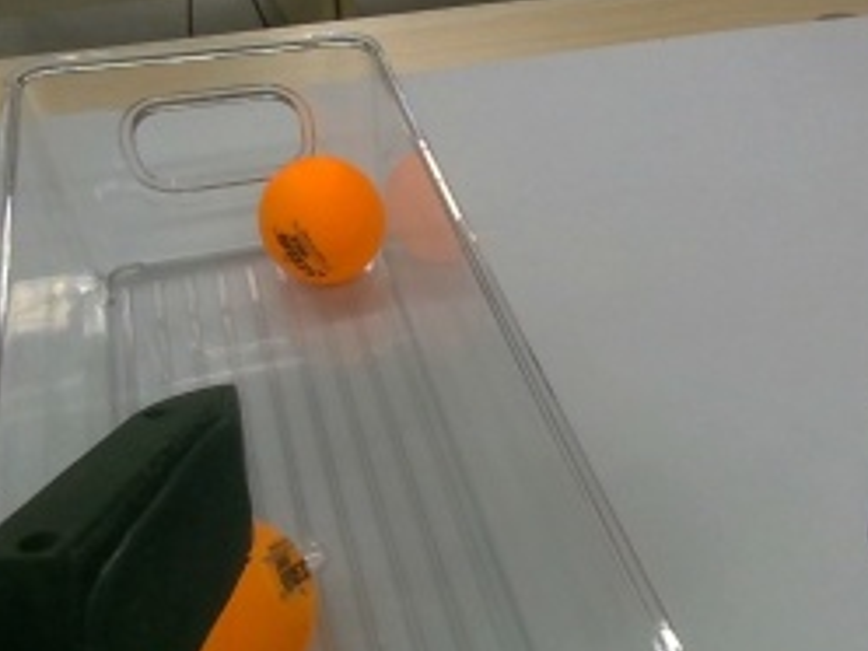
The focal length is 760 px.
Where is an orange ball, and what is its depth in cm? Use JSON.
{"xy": [320, 201], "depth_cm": 23.0}
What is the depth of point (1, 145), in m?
0.183
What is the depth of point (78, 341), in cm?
23.8
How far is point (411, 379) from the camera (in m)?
0.237
